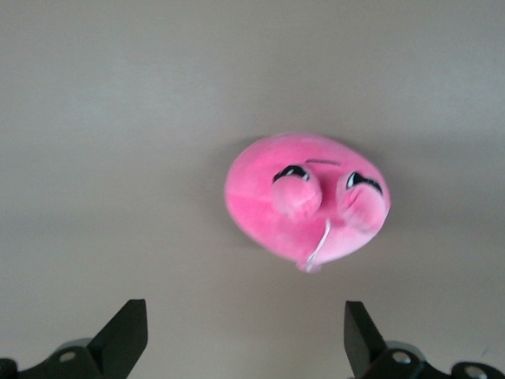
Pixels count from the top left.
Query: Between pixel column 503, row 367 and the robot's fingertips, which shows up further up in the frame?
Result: The robot's fingertips are further up in the frame.
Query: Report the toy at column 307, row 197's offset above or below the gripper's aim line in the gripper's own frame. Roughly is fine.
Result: Shift 5 cm up.
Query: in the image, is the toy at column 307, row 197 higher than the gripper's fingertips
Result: Yes.
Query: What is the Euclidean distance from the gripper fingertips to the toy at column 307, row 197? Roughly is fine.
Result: Around 15 cm to the toy at column 307, row 197.
